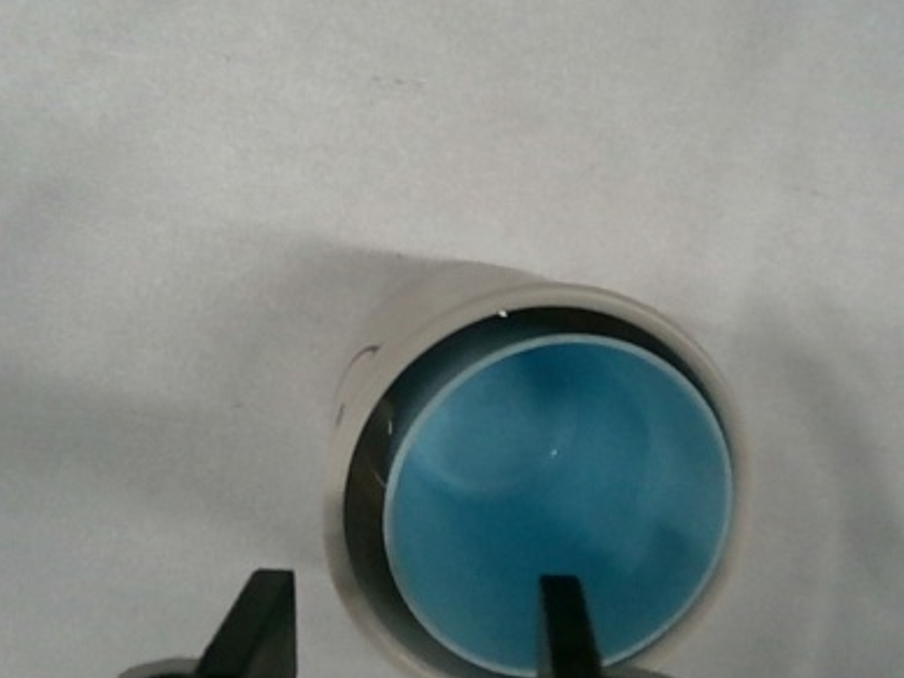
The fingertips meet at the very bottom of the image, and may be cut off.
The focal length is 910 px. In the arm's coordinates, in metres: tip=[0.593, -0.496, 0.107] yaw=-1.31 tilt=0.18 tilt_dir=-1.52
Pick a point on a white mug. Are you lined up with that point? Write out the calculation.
White mug: at (355, 520)
Going straight down, the gripper lands at: (403, 600)
Offset right in the image ≈ -0.009 m
Offset up in the image ≈ 0.016 m
Image right, in the arm's axes = (cos(yaw), sin(yaw)) = (cos(-1.31), sin(-1.31)) = (0.258, -0.966)
Image up, in the arm's axes = (-sin(yaw), cos(yaw)) = (0.966, 0.258)
Move = offset right × image right + offset up × image up = -0.009 × (0.258, -0.966) + 0.016 × (0.966, 0.258) = (0.013, 0.013) m
Goal = tip + move = (0.593, -0.496) + (0.013, 0.013) = (0.606, -0.483) m
Length of the move = √(0.013² + 0.013²) = 0.018 m
Lined up (within 0.02 m)? 0.018 < 0.02, so yes
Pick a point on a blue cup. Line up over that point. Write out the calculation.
Blue cup: at (558, 495)
Going straight down, the gripper lands at: (403, 600)
Offset right in the image ≈ 0.047 m
Offset up in the image ≈ 0.001 m
Image right, in the arm's axes = (cos(yaw), sin(yaw)) = (cos(-1.31), sin(-1.31)) = (0.258, -0.966)
Image up, in the arm's axes = (-sin(yaw), cos(yaw)) = (0.966, 0.258)
Move = offset right × image right + offset up × image up = 0.047 × (0.258, -0.966) + 0.001 × (0.966, 0.258) = (0.013, -0.045) m
Goal = tip + move = (0.593, -0.496) + (0.013, -0.045) = (0.606, -0.541) m
Length of the move = √(0.013² + (-0.045)²) = 0.047 m
Lined up before the move (within 0.02 m)? 0.047 ≥ 0.02, so no
